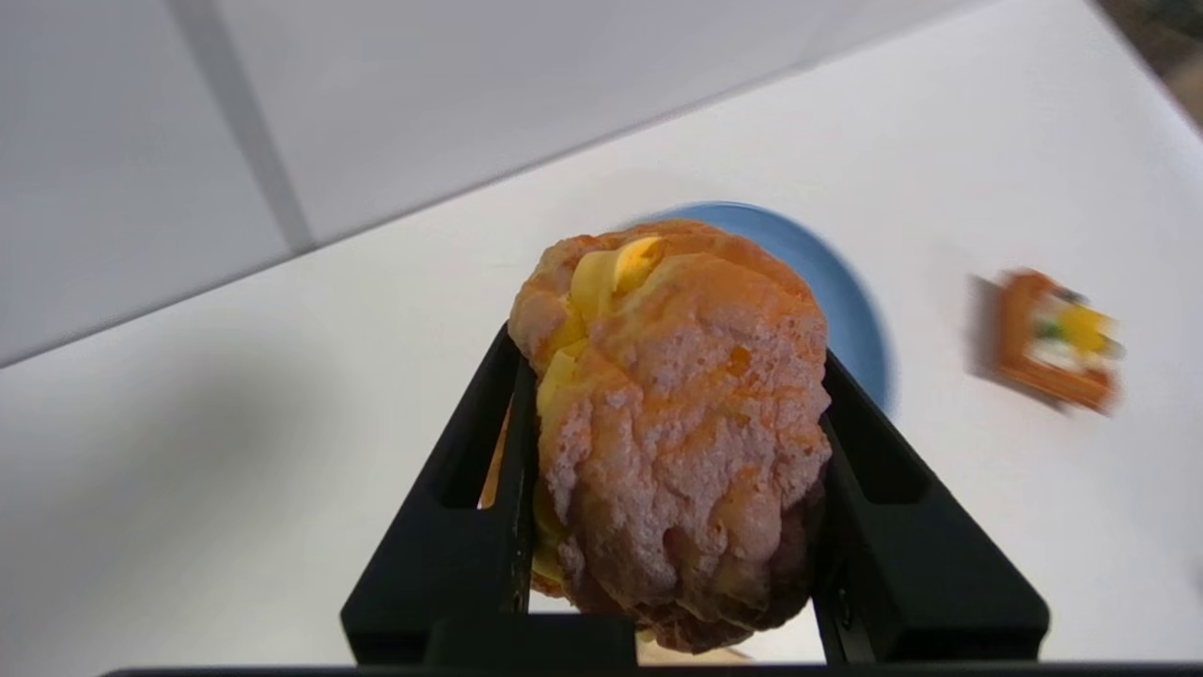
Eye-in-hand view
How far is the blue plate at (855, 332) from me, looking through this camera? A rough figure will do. 410 millimetres.
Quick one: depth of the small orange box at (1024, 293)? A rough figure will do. 435 millimetres.
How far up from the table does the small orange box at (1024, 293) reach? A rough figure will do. 40 millimetres.
